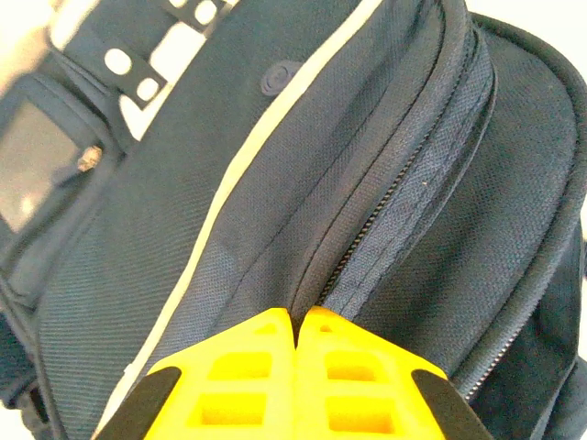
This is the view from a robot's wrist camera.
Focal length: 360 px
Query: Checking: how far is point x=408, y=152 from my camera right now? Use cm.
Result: 9.1 cm
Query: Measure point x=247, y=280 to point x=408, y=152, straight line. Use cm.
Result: 6.0 cm
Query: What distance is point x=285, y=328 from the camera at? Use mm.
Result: 79 mm
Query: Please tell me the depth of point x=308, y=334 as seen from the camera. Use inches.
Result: 3.0 in
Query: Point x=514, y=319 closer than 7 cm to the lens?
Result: No
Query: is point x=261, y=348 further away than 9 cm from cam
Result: No
